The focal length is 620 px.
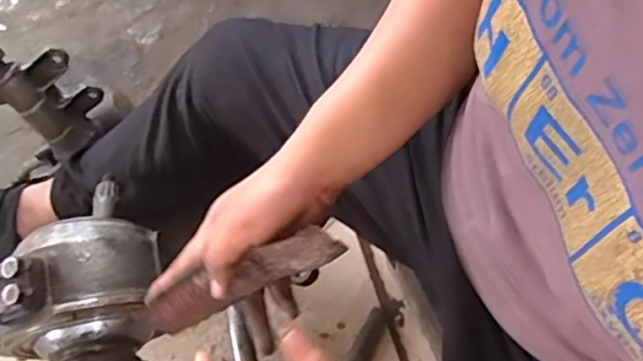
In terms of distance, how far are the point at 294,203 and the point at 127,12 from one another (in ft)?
2.994

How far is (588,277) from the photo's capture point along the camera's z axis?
1.094 ft

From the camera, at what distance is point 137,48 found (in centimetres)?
117.9

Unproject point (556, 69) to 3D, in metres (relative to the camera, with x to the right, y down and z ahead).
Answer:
(0.116, -0.055, 0.303)

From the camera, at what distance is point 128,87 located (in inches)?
44.97

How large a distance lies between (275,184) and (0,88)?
58.2 cm

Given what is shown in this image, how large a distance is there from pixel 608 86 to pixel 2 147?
3.567ft

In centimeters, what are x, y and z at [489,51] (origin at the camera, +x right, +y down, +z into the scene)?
(9.9, -7.6, 36.3)

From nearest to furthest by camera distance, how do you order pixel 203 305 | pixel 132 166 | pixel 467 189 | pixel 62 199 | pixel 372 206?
pixel 467 189 < pixel 203 305 < pixel 372 206 < pixel 132 166 < pixel 62 199

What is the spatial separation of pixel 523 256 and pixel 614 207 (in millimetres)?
122

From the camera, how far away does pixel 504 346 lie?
1.769 feet

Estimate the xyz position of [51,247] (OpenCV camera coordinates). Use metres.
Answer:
(-0.258, 0.064, 0.588)

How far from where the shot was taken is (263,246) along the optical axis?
0.467m

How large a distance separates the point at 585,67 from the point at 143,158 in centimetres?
64.1

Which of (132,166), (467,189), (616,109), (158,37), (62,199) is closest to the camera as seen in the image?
(616,109)

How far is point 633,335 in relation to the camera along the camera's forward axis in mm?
312

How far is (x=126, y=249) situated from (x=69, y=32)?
787 millimetres

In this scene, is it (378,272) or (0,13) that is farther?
(0,13)

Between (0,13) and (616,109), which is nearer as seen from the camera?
(616,109)

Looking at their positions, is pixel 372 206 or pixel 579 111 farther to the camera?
pixel 372 206

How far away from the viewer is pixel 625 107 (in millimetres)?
269

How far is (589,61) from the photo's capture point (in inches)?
11.05

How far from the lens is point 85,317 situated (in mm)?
556
